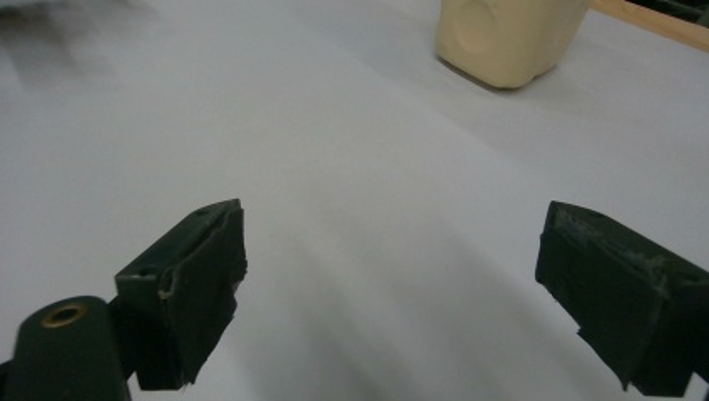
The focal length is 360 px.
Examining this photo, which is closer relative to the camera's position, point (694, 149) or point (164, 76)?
point (694, 149)

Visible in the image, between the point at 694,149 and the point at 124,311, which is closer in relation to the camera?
the point at 124,311

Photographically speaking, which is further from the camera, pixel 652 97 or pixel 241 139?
pixel 652 97

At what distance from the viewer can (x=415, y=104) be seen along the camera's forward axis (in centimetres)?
25.9

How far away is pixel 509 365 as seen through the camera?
152mm

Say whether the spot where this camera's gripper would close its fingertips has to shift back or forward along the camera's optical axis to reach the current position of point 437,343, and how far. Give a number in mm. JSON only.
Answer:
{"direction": "forward", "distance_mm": 45}

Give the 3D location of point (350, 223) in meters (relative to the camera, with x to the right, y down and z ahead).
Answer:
(-0.002, 0.012, 0.197)

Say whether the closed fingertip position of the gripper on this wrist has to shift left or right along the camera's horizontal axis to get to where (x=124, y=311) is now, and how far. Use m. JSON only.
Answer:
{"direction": "left", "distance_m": 0.049}

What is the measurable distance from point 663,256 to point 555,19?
0.214 meters

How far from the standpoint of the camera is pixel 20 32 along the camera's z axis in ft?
1.050

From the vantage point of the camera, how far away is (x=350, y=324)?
163 mm

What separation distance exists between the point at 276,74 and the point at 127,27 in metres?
0.162

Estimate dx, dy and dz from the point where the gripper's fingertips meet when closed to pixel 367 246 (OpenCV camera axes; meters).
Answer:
(-0.002, 0.017, 0.076)

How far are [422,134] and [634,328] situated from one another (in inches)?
7.34

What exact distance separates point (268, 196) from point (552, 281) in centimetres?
15.7

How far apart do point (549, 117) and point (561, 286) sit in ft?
0.666

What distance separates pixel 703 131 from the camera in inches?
9.46

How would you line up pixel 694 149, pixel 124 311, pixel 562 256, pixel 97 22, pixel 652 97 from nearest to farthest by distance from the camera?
pixel 124 311
pixel 562 256
pixel 694 149
pixel 652 97
pixel 97 22

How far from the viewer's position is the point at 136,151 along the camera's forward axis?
0.230 m

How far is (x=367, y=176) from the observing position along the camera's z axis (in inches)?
8.55

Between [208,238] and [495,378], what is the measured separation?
5.24 inches

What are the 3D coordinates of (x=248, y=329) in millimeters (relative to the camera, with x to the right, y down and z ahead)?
(-47, 58, 162)

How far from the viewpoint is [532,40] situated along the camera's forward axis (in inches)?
9.09

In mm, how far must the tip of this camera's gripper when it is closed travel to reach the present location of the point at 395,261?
75

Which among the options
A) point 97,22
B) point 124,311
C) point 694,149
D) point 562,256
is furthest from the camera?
point 97,22

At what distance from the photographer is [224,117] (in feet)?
0.820

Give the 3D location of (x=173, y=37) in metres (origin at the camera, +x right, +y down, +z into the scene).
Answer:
(-0.158, -0.142, 0.315)
